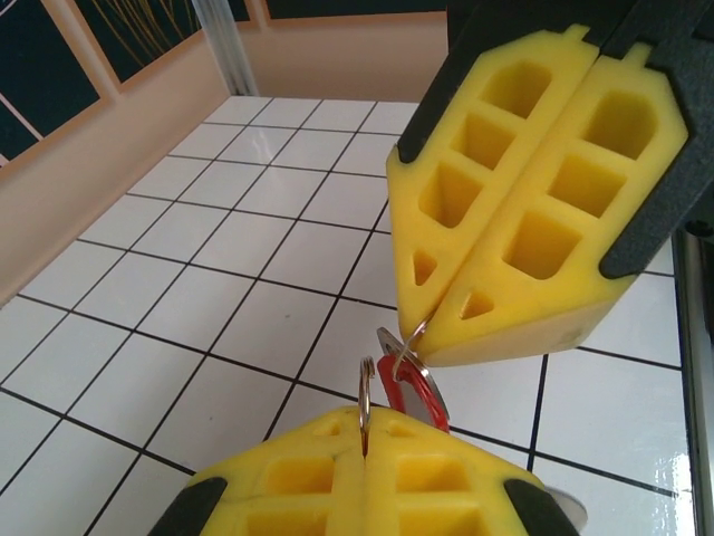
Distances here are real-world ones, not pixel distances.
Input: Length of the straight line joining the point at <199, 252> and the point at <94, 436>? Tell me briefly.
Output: About 0.227 meters.
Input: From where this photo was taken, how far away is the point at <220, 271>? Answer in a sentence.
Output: The point at <220, 271> sits about 0.507 meters away.
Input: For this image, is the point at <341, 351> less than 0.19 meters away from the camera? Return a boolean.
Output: false
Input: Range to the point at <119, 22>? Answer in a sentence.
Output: Its depth is about 0.639 meters.
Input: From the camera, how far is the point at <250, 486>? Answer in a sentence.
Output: I'd estimate 0.063 meters.
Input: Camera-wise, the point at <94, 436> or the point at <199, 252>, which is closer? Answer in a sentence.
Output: That would be the point at <94, 436>.
